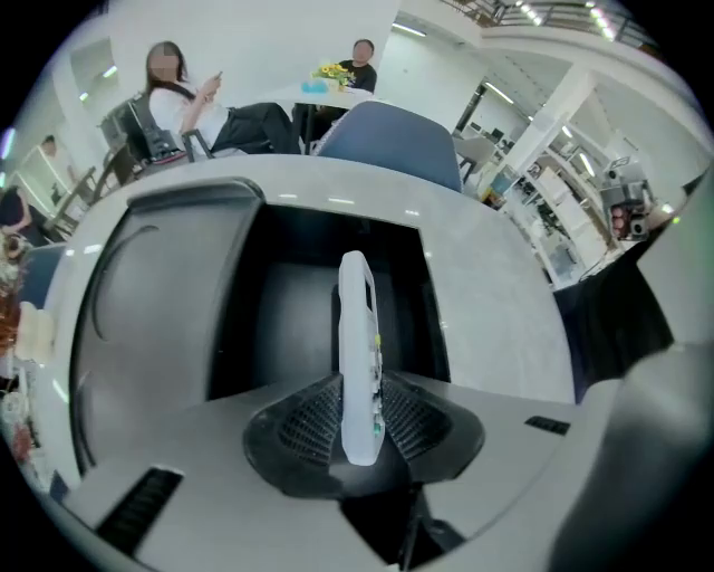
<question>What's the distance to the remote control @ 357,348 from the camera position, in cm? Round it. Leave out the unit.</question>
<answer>10</answer>
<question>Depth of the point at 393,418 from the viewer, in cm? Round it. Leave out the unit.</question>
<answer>9</answer>
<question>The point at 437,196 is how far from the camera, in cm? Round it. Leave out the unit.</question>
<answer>27</answer>
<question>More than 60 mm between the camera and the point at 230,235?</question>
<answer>Yes</answer>
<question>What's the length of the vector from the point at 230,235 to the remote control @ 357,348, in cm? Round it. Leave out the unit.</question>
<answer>10</answer>
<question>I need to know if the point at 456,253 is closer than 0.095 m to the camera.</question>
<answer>No</answer>
